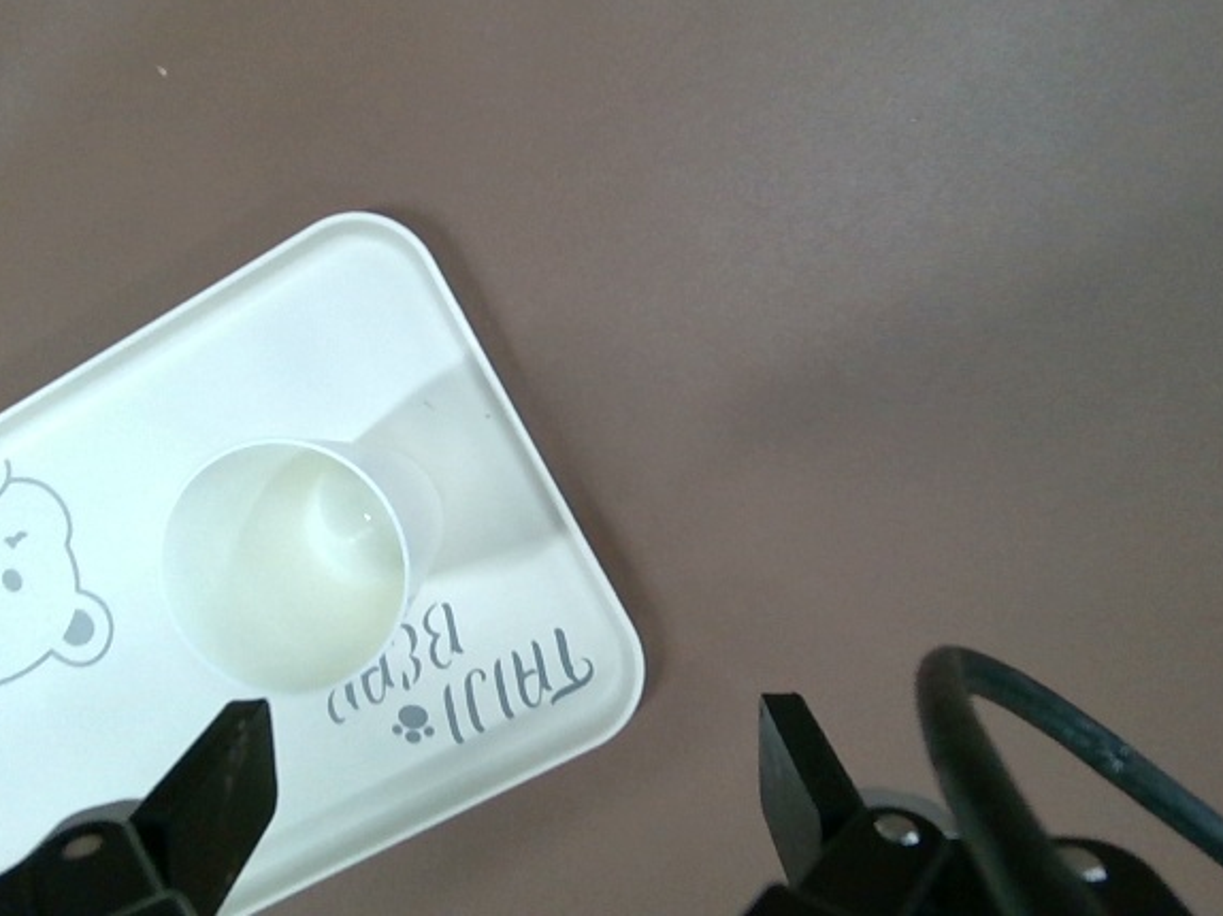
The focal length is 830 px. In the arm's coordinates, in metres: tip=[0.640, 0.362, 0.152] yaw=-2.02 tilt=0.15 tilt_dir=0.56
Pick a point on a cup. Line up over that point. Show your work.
Cup: pixel (301, 542)
Going straight down, the gripper lands at: (586, 554)
Offset right in the image ≈ -0.107 m
Offset up in the image ≈ 0.005 m
Image right, in the arm's axes = (cos(yaw), sin(yaw)) = (cos(-2.02), sin(-2.02)) = (-0.434, -0.901)
Image up, in the arm's axes = (-sin(yaw), cos(yaw)) = (0.901, -0.434)
Move = offset right · image right + offset up · image up = -0.107 · (-0.434, -0.901) + 0.005 · (0.901, -0.434) = (0.051, 0.094) m
New position = tip + move = (0.640, 0.362) + (0.051, 0.094) = (0.691, 0.456) m
Length of the move = √(0.051² + 0.094²) = 0.107 m
Lined up to begin with (within 0.02 m)? 0.107 ≥ 0.02, so no
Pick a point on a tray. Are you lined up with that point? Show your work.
Tray: pixel (45, 691)
Going straight down, the gripper lands at: (586, 554)
Offset right in the image ≈ -0.225 m
Offset up in the image ≈ -0.062 m
Image right, in the arm's axes = (cos(yaw), sin(yaw)) = (cos(-2.02), sin(-2.02)) = (-0.434, -0.901)
Image up, in the arm's axes = (-sin(yaw), cos(yaw)) = (0.901, -0.434)
Move = offset right · image right + offset up · image up = -0.225 · (-0.434, -0.901) + (-0.062) · (0.901, -0.434) = (0.042, 0.230) m
New position = tip + move = (0.640, 0.362) + (0.042, 0.230) = (0.682, 0.592) m
Length of the move = √(0.042² + 0.230²) = 0.234 m
Lined up (within 0.02 m)? 0.234 ≥ 0.02, so no
